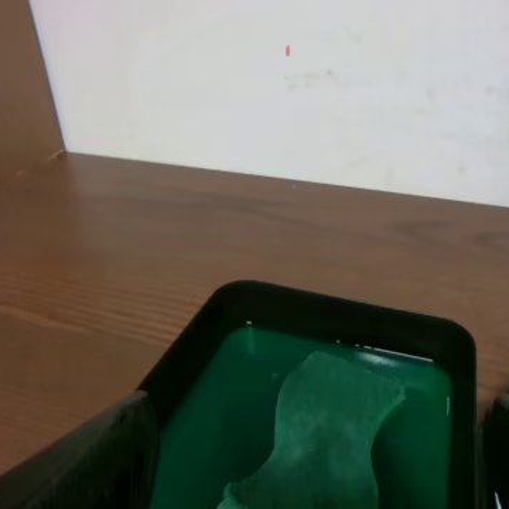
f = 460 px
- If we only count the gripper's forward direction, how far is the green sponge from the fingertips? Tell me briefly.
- 13.4 centimeters forward.
